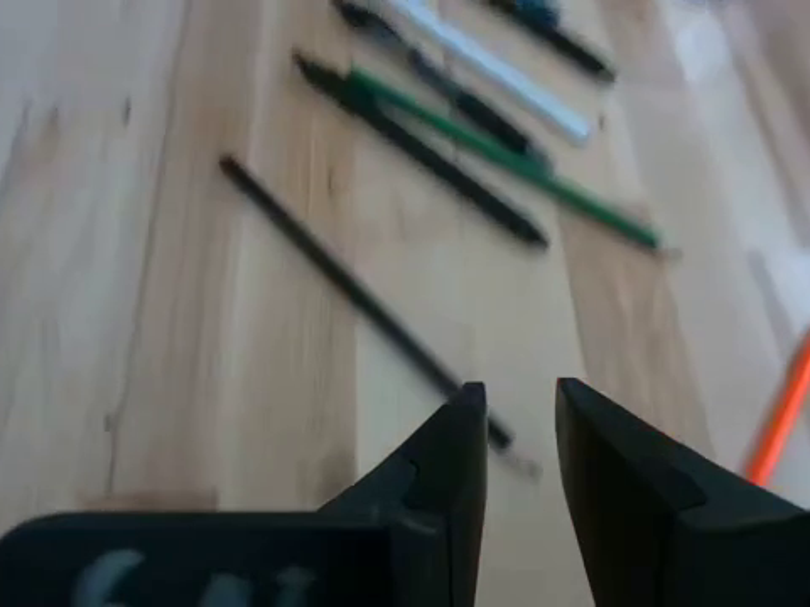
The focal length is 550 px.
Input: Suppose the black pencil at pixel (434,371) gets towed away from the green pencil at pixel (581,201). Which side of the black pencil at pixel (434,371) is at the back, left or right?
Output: right
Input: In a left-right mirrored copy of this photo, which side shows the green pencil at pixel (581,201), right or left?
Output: left
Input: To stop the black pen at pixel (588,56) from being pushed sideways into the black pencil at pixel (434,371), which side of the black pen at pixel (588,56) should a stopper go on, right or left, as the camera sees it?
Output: left
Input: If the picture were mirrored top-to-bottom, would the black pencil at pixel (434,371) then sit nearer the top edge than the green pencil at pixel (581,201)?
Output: yes
